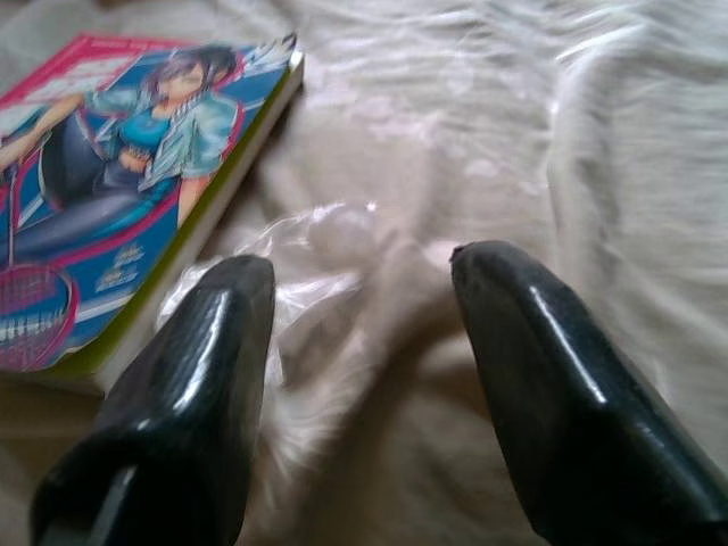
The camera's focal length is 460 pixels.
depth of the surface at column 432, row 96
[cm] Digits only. 22.9
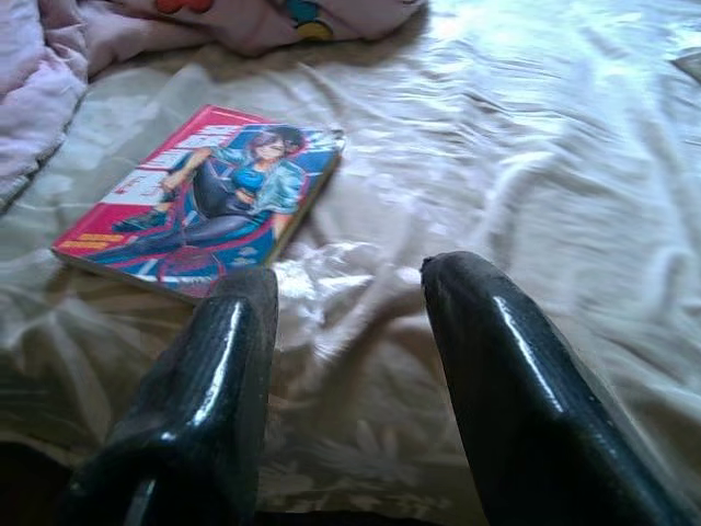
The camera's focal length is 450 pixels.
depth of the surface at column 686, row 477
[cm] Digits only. 25.1
